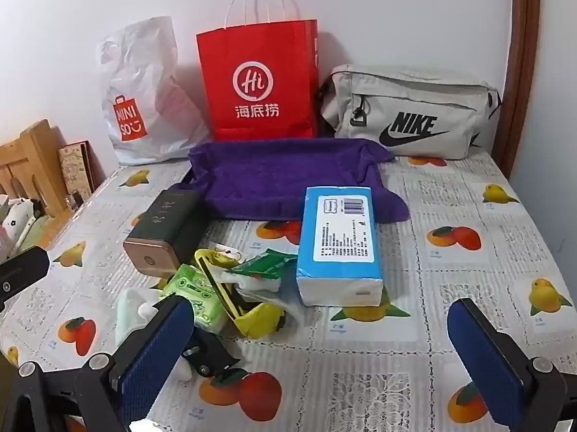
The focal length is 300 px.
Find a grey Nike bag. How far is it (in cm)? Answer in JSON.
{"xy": [418, 111], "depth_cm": 54.4}
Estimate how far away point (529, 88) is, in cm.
55.8
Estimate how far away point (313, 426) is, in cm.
22.1
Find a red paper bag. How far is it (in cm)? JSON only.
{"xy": [259, 70], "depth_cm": 53.3}
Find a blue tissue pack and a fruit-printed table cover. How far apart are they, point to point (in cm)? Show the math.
Blue tissue pack: pixel (337, 271), depth ≈ 30.0 cm
Fruit-printed table cover: pixel (353, 409), depth ≈ 23.4 cm
Difference across the image ≈ 12.5 cm
Depth difference = 30.0 - 23.4 = 6.6 cm
Total distance = √(difference across the image² + depth difference²) = √(12.5² + 6.6²) = 14.1 cm
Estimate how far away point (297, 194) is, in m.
0.49
